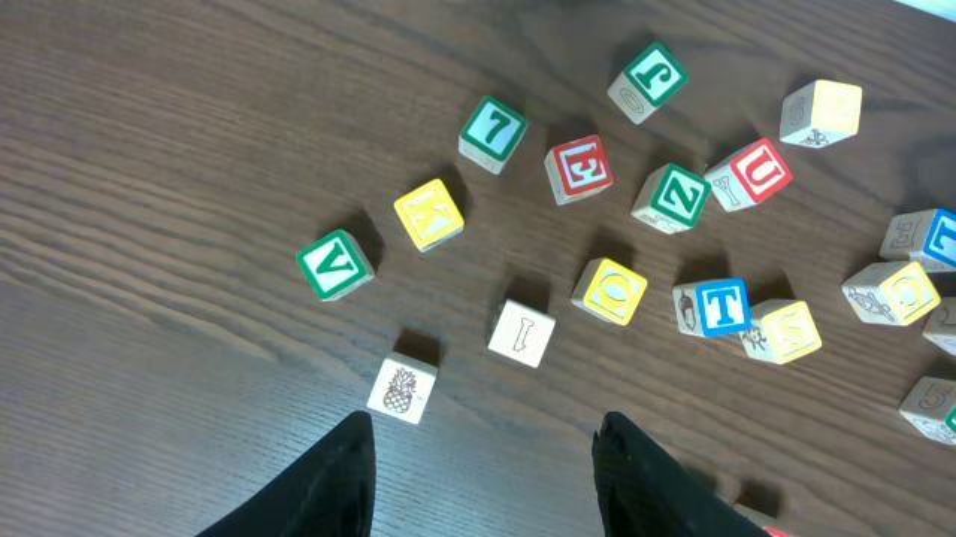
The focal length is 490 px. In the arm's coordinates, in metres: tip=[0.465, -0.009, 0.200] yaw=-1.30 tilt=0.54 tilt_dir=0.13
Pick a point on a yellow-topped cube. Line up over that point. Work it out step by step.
Yellow-topped cube: pixel (426, 209)
Going straight down, the gripper lands at: (450, 348)
Offset right in the image ~ -0.015 m
Offset up in the image ~ 0.079 m
Image right, in the arm's axes = (cos(yaw), sin(yaw)) = (cos(-1.30), sin(-1.30)) = (0.267, -0.964)
Image up, in the arm's axes = (-sin(yaw), cos(yaw)) = (0.964, 0.267)
Move = offset right * image right + offset up * image up = -0.015 * (0.267, -0.964) + 0.079 * (0.964, 0.267) = (0.072, 0.036) m
Target = tip + move = (0.465, -0.009) + (0.072, 0.036) = (0.537, 0.027) m
Length of the move = sqrt(0.072**2 + 0.036**2) = 0.080 m
Lined up already (within 0.02 m)? 0.080 >= 0.02, so no
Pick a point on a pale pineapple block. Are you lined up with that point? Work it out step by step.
Pale pineapple block: pixel (404, 387)
Going straight down, the gripper lands at: (450, 348)
Offset right in the image ~ -0.026 m
Offset up in the image ~ -0.019 m
Image right, in the arm's axes = (cos(yaw), sin(yaw)) = (cos(-1.30), sin(-1.30)) = (0.267, -0.964)
Image up, in the arm's axes = (-sin(yaw), cos(yaw)) = (0.964, 0.267)
Move = offset right * image right + offset up * image up = -0.026 * (0.267, -0.964) + (-0.019) * (0.964, 0.267) = (-0.025, 0.020) m
Target = tip + move = (0.465, -0.009) + (-0.025, 0.020) = (0.440, 0.011) m
Length of the move = sqrt((-0.025)**2 + 0.020**2) = 0.032 m
Lined up (within 0.02 m)? 0.032 >= 0.02, so no
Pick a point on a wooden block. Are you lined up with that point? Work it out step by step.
Wooden block: pixel (822, 106)
Going straight down, the gripper lands at: (450, 348)
Offset right in the image ~ 0.220 m
Offset up in the image ~ 0.149 m
Image right, in the arm's axes = (cos(yaw), sin(yaw)) = (cos(-1.30), sin(-1.30)) = (0.267, -0.964)
Image up, in the arm's axes = (-sin(yaw), cos(yaw)) = (0.964, 0.267)
Move = offset right * image right + offset up * image up = 0.220 * (0.267, -0.964) + 0.149 * (0.964, 0.267) = (0.202, -0.172) m
Target = tip + move = (0.465, -0.009) + (0.202, -0.172) = (0.667, -0.181) m
Length of the move = sqrt(0.202**2 + (-0.172)**2) = 0.265 m
Lined up (within 0.02 m)? 0.265 >= 0.02, so no
